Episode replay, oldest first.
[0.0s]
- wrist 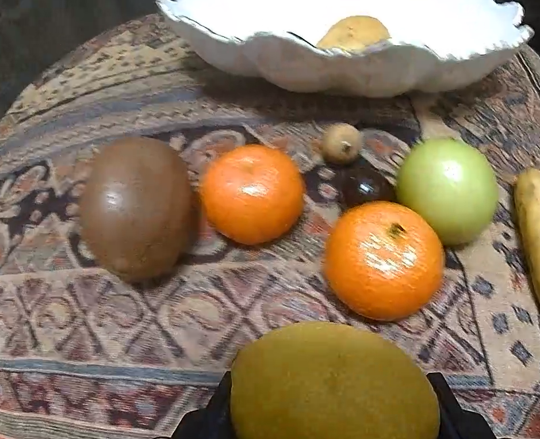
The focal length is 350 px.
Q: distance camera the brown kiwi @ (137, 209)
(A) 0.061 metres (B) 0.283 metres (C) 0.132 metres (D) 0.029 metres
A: (C) 0.132 metres
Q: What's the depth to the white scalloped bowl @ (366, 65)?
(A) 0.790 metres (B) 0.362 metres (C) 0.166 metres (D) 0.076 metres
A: (C) 0.166 metres
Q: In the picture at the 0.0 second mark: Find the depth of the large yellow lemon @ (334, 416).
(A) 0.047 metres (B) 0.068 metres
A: (B) 0.068 metres
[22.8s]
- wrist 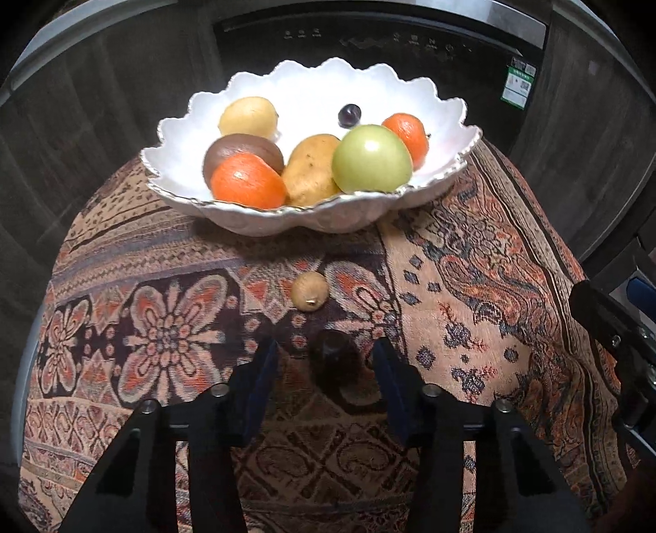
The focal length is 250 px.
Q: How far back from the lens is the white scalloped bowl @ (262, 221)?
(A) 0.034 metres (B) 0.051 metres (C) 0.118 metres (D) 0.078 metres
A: (C) 0.118 metres
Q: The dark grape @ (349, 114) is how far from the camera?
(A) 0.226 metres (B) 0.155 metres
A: (A) 0.226 metres
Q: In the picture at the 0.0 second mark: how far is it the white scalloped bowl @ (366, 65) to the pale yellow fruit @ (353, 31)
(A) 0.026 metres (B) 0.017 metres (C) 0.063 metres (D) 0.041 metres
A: (C) 0.063 metres
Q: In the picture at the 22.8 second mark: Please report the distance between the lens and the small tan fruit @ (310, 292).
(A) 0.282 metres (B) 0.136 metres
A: (B) 0.136 metres
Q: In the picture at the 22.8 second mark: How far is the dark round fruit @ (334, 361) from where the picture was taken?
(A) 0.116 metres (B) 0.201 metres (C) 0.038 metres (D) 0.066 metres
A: (A) 0.116 metres
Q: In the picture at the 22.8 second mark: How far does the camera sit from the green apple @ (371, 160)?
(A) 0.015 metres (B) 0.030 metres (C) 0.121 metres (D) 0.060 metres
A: (C) 0.121 metres
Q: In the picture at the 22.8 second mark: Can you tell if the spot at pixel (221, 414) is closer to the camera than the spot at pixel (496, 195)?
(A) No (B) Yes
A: (B) Yes
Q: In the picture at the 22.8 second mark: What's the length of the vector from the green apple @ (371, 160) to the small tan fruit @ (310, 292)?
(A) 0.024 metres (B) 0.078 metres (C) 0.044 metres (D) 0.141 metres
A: (B) 0.078 metres
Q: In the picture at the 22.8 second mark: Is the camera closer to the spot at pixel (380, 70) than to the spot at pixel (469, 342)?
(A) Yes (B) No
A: (B) No
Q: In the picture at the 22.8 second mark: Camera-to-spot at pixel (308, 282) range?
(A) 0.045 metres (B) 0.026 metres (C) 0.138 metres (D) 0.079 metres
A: (C) 0.138 metres
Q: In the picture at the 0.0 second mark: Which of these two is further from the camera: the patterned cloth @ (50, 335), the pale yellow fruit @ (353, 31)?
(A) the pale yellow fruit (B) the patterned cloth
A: (A) the pale yellow fruit
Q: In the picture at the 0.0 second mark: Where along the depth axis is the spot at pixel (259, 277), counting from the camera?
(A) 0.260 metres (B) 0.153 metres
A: (B) 0.153 metres
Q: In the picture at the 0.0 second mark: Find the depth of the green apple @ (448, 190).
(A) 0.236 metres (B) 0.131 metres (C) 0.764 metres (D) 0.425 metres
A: (B) 0.131 metres
